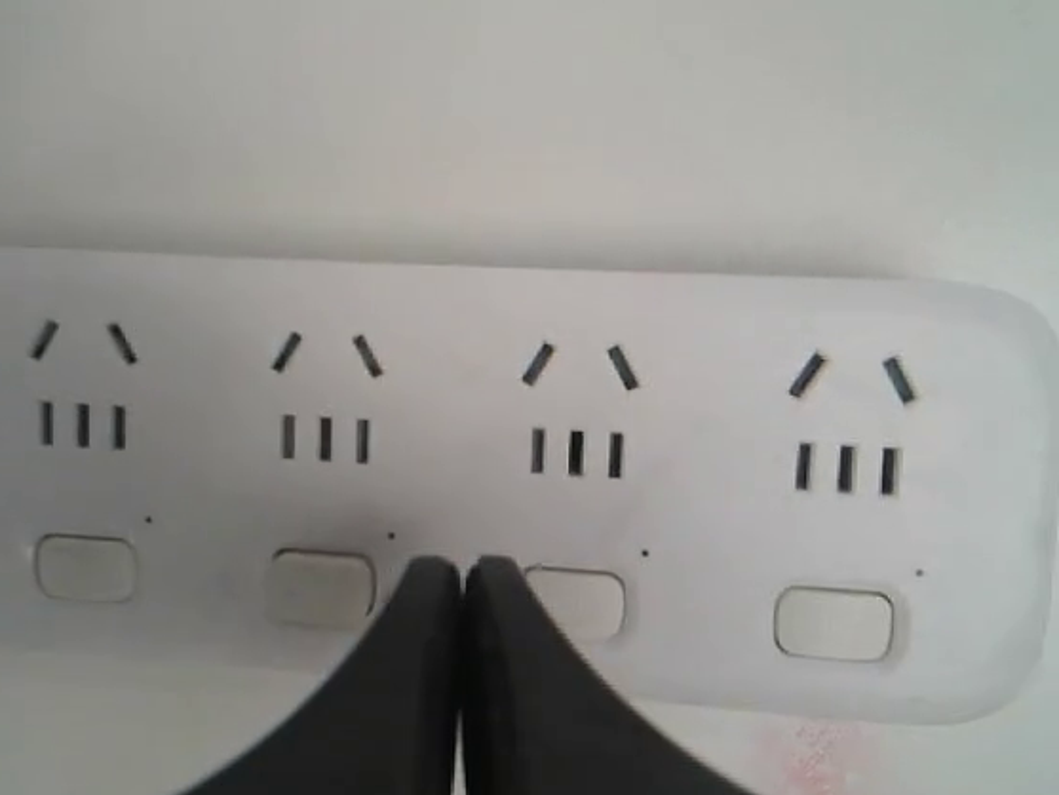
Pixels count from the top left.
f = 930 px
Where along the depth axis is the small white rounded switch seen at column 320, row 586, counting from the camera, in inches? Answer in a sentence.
The small white rounded switch seen at column 320, row 586 appears at a camera distance of 6.4 inches.
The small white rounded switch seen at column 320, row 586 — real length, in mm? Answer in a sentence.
The longest side of the small white rounded switch seen at column 320, row 586 is approximately 19 millimeters.
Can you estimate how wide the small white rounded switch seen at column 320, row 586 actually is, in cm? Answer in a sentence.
The small white rounded switch seen at column 320, row 586 measures 1.3 centimeters across.
